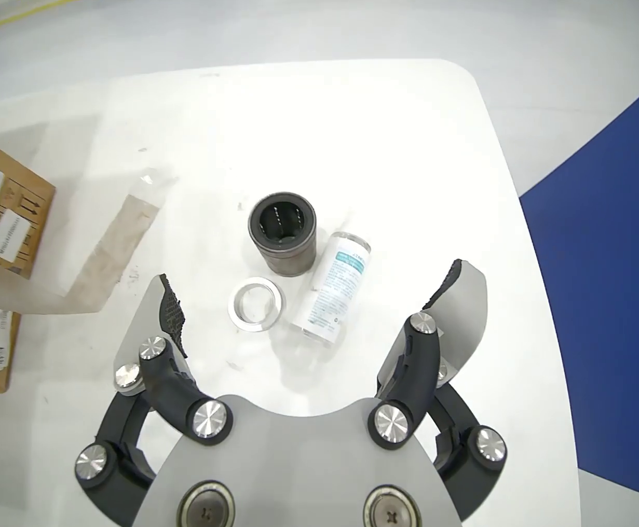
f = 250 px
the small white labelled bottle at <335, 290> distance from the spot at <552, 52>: 216.2cm
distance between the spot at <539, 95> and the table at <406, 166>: 159.2cm
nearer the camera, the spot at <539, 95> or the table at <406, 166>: The table at <406, 166>
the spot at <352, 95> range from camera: 31.3cm
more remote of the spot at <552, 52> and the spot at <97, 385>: The spot at <552, 52>
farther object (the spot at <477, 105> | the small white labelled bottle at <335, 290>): The spot at <477, 105>
